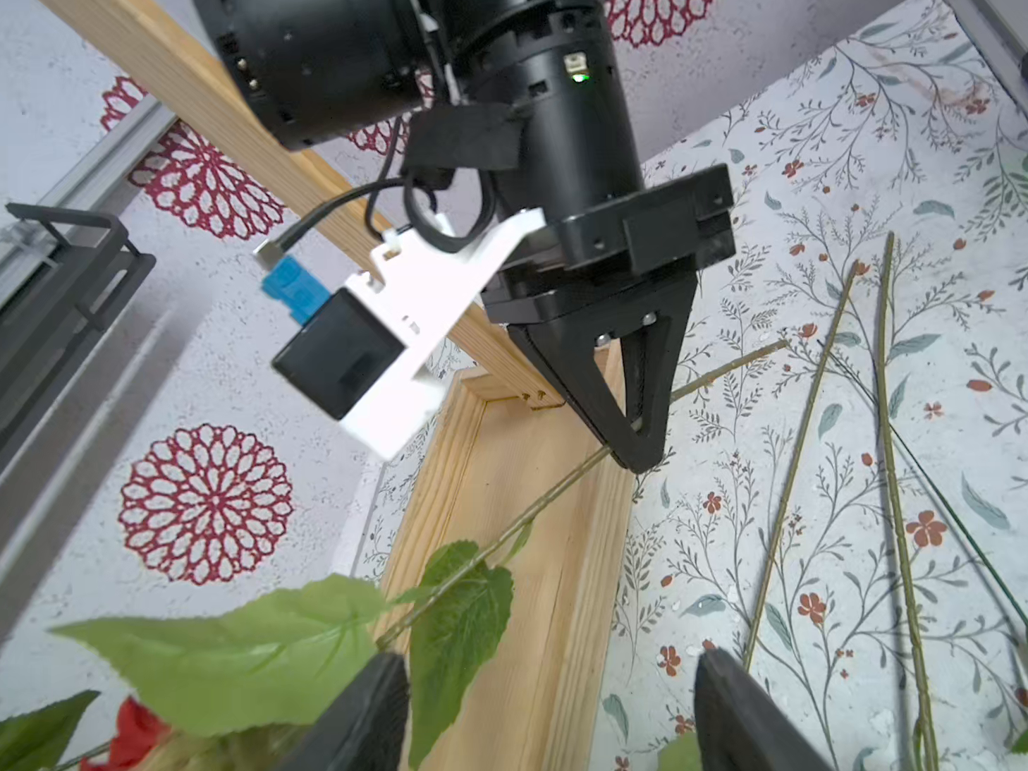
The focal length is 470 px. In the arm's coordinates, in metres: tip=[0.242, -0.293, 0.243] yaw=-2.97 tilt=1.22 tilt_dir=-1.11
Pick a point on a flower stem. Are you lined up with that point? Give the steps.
Flower stem: pixel (841, 307)
Going straight down, the gripper lands at: (844, 747)
Gap right in the picture ≈ 0.085 m
Gap up in the picture ≈ 0.254 m
Picture right, in the arm's axes = (cos(yaw), sin(yaw)) = (cos(-2.97), sin(-2.97)) = (-0.985, -0.171)
Picture up, in the arm's axes = (-sin(yaw), cos(yaw)) = (0.171, -0.985)
Move = gap right * picture right + gap up * picture up = 0.085 * (-0.985, -0.171) + 0.254 * (0.171, -0.985) = (-0.040, -0.265) m
Goal = tip + move = (0.242, -0.293) + (-0.040, -0.265) = (0.202, -0.558) m
Length of the move = sqrt((-0.040)^2 + (-0.265)^2) = 0.268 m
Lined up (within 0.02 m)? 0.268 >= 0.02, so no
